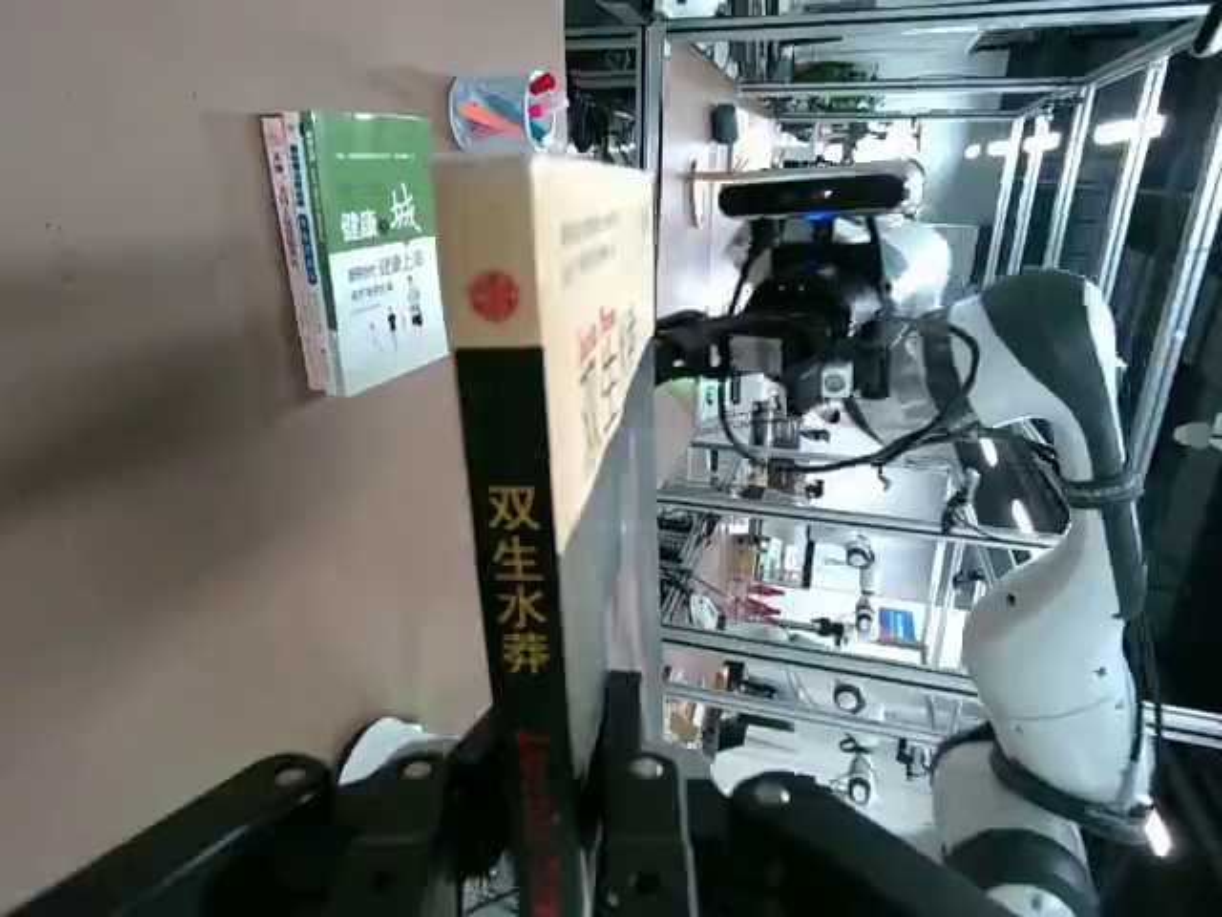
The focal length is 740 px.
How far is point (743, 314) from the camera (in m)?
0.496
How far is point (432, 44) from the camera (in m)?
0.812
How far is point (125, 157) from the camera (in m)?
0.484
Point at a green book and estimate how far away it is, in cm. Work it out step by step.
Location: (367, 161)
Endpoints: (364, 114), (395, 378)
Apparent size = √((395 - 364)² + (378 - 114)²) = 266 px
Actual size ≈ 24.0 cm
Depth = focal length · actual size / apparent size = 740 · 24.0 / 266 = 66.8 cm
